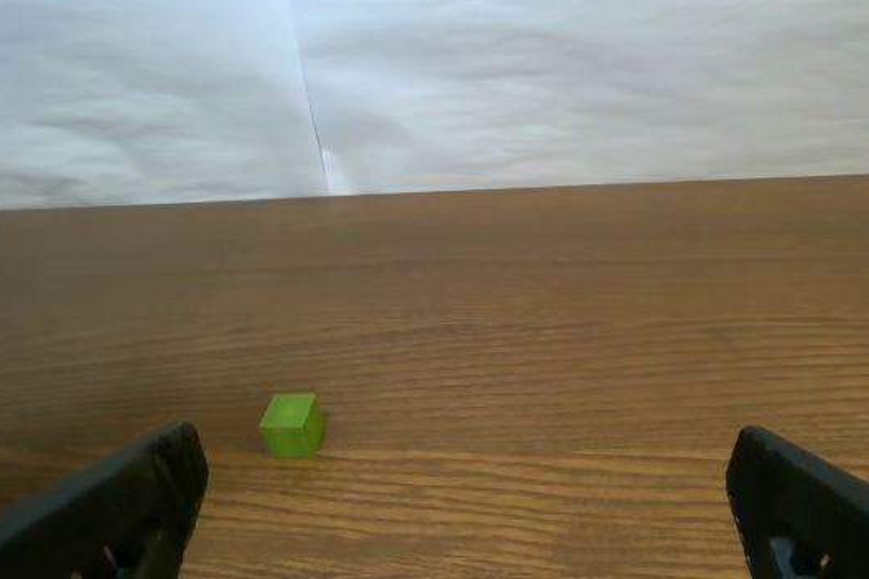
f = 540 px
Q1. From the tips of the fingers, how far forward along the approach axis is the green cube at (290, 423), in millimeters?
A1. ~139 mm

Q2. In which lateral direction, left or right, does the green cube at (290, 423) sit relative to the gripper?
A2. Left

